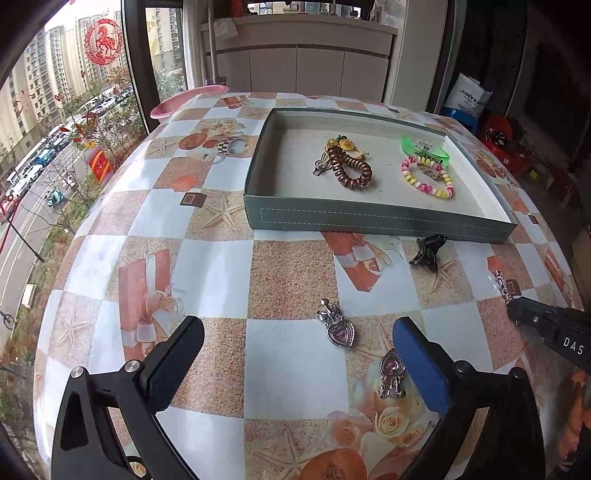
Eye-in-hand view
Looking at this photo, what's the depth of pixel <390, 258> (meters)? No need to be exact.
0.18 m.
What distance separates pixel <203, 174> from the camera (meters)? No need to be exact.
0.23 m.
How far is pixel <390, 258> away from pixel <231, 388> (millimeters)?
154 mm.
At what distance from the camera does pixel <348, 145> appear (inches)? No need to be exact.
10 in.
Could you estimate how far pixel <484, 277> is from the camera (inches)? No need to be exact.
7 in.
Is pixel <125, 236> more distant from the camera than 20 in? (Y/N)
N.
